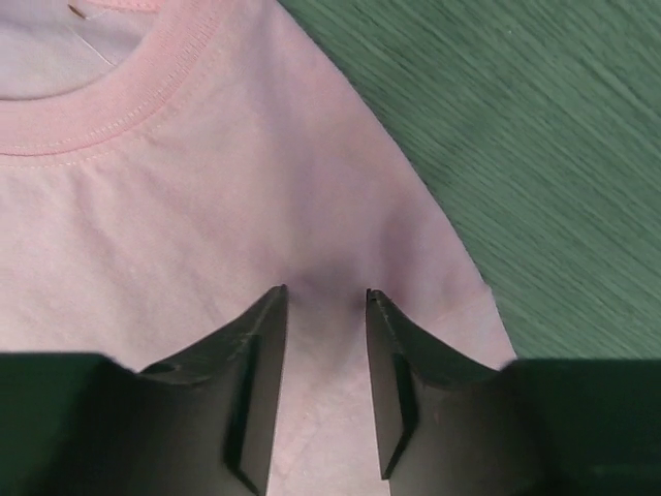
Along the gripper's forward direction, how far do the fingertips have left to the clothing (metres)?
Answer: 0.028 m
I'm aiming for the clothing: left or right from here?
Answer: left
